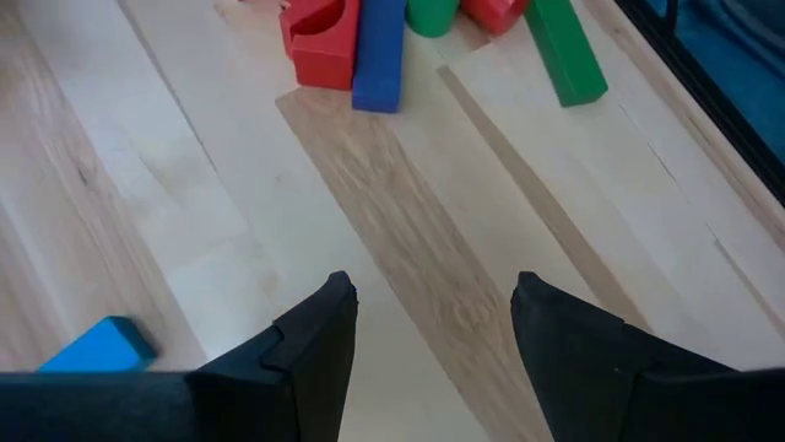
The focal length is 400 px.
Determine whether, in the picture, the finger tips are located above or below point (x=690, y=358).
above
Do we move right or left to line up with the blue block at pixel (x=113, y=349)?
left
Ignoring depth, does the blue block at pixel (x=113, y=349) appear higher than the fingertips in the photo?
no
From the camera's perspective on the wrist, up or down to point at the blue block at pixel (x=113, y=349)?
down
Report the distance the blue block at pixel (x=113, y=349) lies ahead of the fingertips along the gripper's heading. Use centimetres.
3.5 cm
